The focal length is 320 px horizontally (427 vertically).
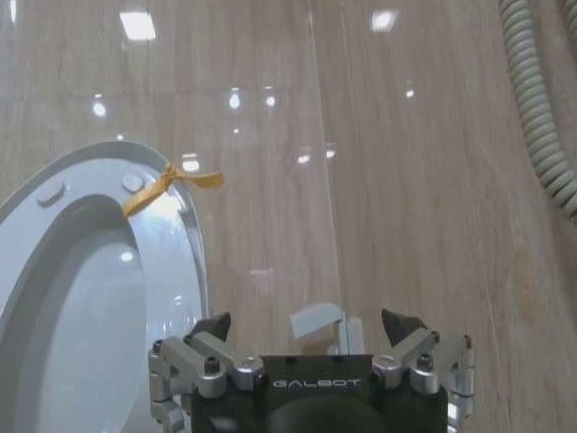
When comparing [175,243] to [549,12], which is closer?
[549,12]

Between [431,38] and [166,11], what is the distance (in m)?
0.84

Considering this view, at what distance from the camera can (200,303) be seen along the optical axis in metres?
0.44

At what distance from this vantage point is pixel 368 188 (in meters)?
0.58

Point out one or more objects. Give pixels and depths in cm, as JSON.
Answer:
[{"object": "raised lid", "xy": [160, 231], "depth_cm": 49.7}]

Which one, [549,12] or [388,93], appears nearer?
[549,12]

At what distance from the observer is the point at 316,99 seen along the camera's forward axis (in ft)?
3.04

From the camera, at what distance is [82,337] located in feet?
1.64

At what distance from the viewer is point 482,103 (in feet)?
0.90

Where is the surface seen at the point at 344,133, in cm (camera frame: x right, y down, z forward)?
(12.7, -14.0, 71.0)

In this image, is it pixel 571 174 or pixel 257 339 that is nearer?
pixel 571 174

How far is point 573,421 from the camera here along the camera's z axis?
19.8 centimetres

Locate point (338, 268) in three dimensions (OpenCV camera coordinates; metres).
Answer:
(0.131, 0.100, 0.814)

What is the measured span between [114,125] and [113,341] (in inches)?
20.73

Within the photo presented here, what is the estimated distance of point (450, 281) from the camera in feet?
1.08

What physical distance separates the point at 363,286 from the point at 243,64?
60.2 cm

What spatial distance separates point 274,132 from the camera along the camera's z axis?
2.942 ft

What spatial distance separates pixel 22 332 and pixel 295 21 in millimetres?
871
